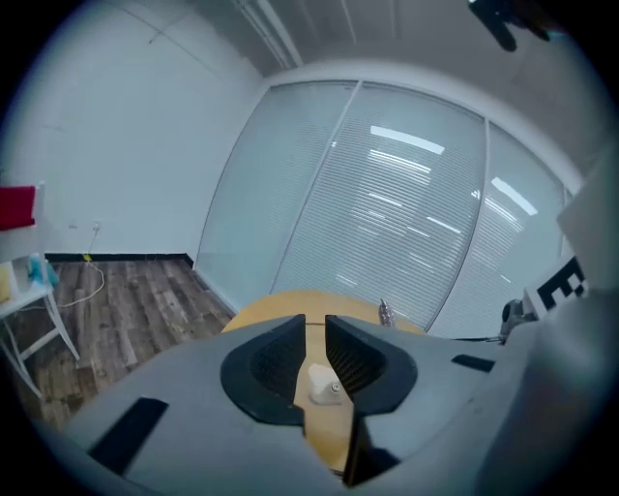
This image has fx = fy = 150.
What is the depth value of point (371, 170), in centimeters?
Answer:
approx. 84.5 cm
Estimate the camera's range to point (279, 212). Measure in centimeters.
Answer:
approx. 105.7 cm
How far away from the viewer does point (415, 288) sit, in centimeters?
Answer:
approx. 73.8 cm
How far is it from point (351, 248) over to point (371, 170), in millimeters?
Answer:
approx. 530 mm
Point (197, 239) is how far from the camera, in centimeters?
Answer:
approx. 142.5 cm
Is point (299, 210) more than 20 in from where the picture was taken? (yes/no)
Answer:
yes
